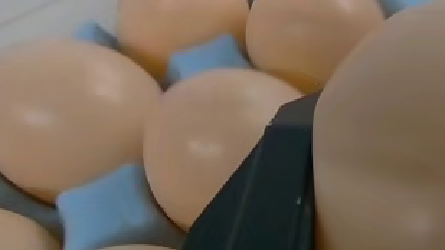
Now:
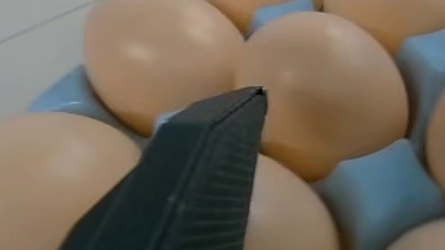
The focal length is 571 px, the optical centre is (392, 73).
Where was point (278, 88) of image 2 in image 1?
[177, 152]
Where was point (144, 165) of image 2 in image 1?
on the gripper
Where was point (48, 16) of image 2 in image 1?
out of view
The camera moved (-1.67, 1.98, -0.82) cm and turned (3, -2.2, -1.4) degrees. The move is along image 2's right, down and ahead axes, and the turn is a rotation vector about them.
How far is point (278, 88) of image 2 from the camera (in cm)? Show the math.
Same point in image 1: (177, 152)
Lens distortion: small
Without the rotation = (177, 152) rotated by (-3, 2.2, 1.4) degrees = (198, 176)
Disparity in y = 176 - 88 = 88 px
Pixels from centre = 176 - 73 = 103 px
Depth = (focal length * move down - pixels from centre * move ahead) / disparity = (571 * 1.98 - 103 * (-0.82)) / 88 = (1130.58 - (-84.46)) / 88 = 1215.04 / 88 = 13.8 cm
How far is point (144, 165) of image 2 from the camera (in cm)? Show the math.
Same point in image 1: it moves with the camera, so can't triangulate
Estimated depth ~ 7.0 cm
